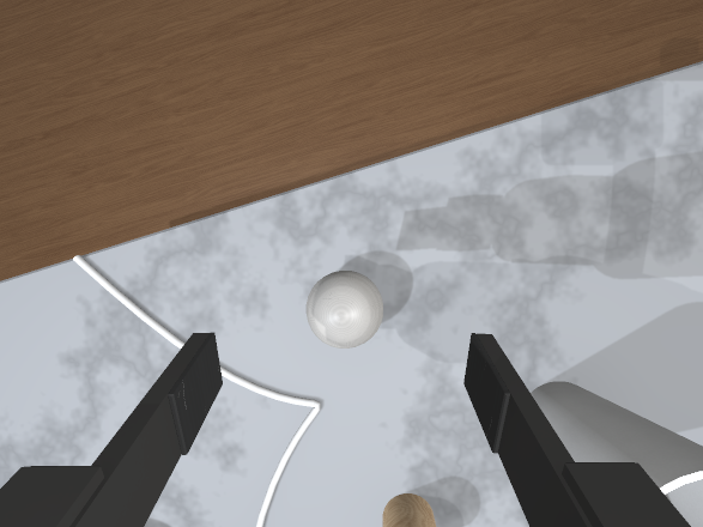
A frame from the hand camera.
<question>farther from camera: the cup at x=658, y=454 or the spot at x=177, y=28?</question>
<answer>the spot at x=177, y=28</answer>
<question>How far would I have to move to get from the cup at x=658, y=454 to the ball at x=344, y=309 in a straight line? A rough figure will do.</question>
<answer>15 centimeters</answer>
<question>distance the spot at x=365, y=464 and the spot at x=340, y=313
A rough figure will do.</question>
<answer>13 centimeters</answer>
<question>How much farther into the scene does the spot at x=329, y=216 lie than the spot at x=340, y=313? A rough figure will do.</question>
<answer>5 centimeters</answer>
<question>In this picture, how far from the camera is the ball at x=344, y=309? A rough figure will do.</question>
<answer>20 centimeters</answer>
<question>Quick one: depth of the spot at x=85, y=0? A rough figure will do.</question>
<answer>120 centimeters</answer>
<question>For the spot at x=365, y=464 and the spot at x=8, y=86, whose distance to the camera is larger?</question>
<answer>the spot at x=8, y=86</answer>
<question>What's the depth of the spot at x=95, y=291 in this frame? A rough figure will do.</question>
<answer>26 centimeters</answer>
